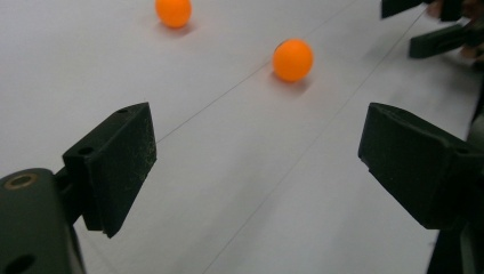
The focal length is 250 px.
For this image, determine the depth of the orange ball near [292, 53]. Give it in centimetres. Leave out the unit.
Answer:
22.9
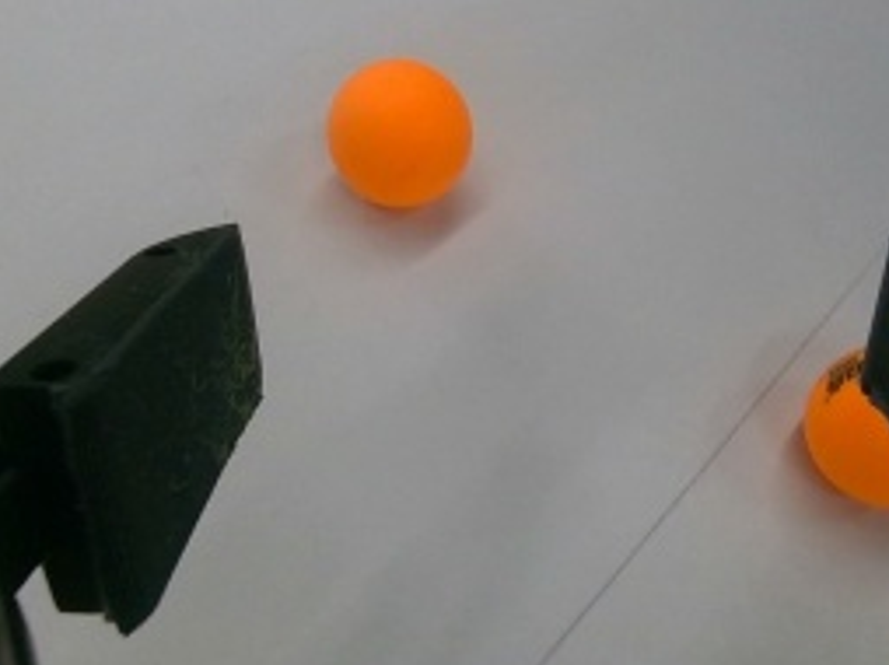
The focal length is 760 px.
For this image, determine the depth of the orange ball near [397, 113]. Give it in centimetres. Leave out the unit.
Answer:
19.6
